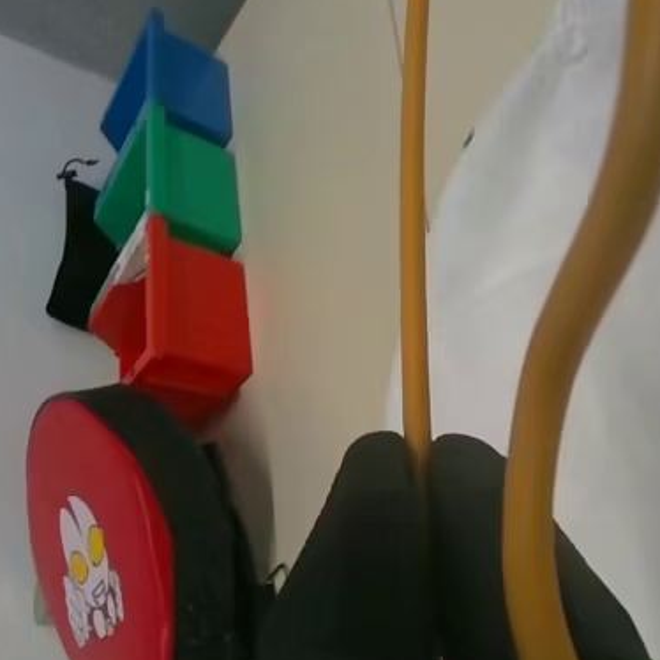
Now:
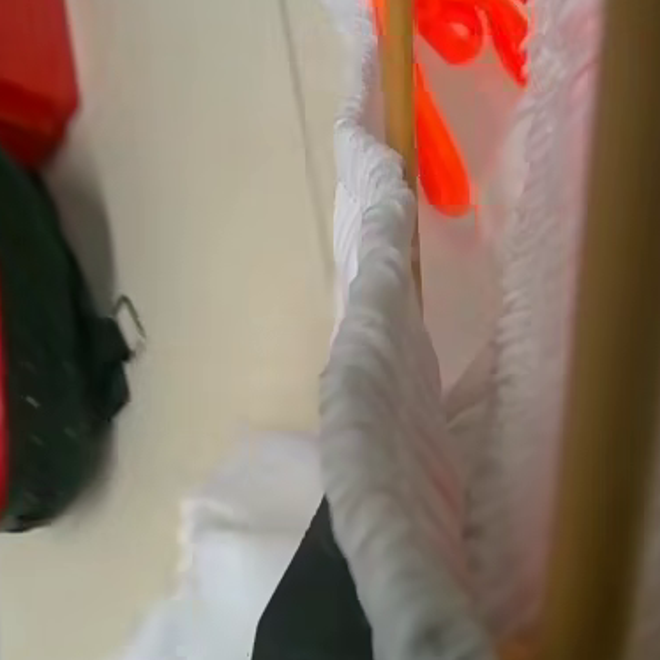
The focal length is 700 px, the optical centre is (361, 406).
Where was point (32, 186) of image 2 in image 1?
[209, 467]
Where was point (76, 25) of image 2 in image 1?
[253, 301]
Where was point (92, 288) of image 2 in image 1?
[254, 551]
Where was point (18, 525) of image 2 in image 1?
out of view
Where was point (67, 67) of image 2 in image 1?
[244, 339]
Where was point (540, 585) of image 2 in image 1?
out of view
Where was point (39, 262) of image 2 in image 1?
[211, 540]
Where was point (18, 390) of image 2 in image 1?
out of view
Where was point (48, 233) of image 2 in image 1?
[220, 511]
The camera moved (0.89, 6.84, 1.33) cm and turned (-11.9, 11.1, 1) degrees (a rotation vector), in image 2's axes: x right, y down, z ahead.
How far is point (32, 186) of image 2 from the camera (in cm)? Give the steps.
Match in image 1: (209, 467)
Lens distortion: small
Corrected for the turn = (209, 467) rotated by (11.9, -11.1, -1) degrees = (57, 324)
Parallax in y = 324 − 186 = 138 px
Pixels from centre = 324 − 406 = -82 px
Depth = (focal length × move down − pixels from centre × move ahead) / parallax = (700 × 6.84 − (-82) × 1.33) / 138 = (4788 − (-109.06)) / 138 = 4897.06 / 138 = 35.5 cm
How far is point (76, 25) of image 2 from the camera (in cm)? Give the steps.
Match in image 1: (253, 301)
Lens distortion: too large to triangulate
Depth by eye ≈ 43.1 cm
